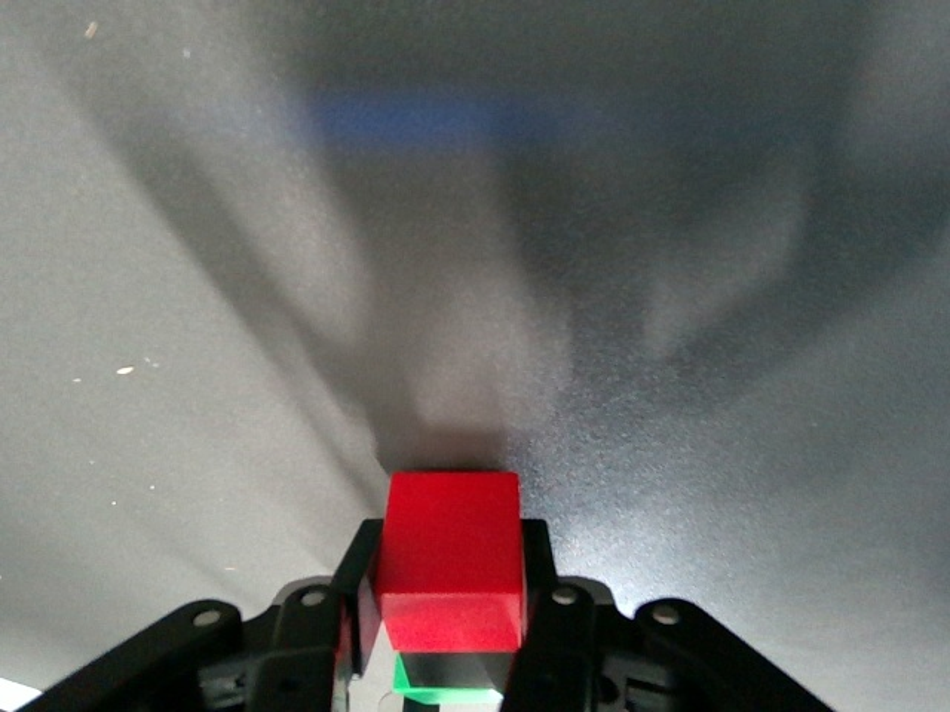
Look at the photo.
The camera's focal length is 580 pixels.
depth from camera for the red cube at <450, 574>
Looks like 5 in.

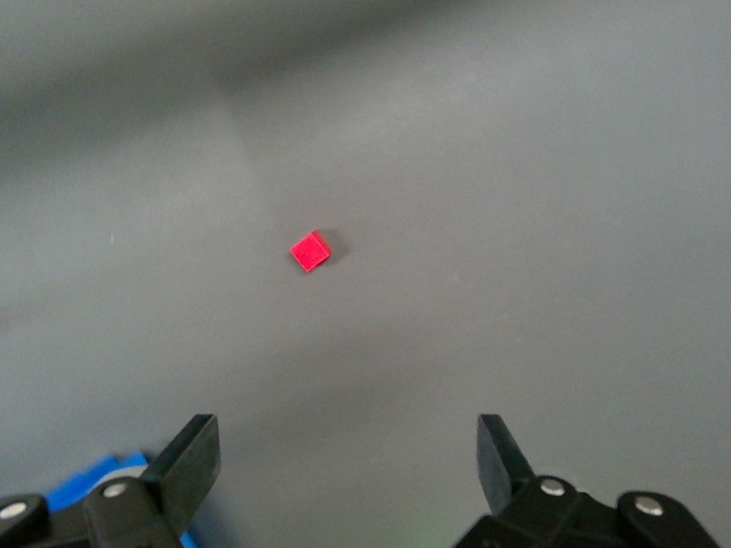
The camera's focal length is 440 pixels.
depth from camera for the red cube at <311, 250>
Looks like 22 in.

